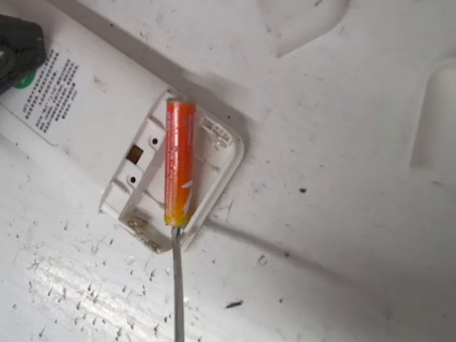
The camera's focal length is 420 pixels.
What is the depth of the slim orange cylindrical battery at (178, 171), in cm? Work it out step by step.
Real size: about 4.2 cm
Opposite edges: (177, 226), (181, 100)
Apparent size = sqrt((181 - 177)^2 + (226 - 100)^2) = 126 px
Distance = focal length * real size / apparent size = 420 * 4.2 / 126 = 14.0 cm
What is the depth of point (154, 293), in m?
0.170
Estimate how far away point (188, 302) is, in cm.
16.6
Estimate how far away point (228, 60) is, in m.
0.156
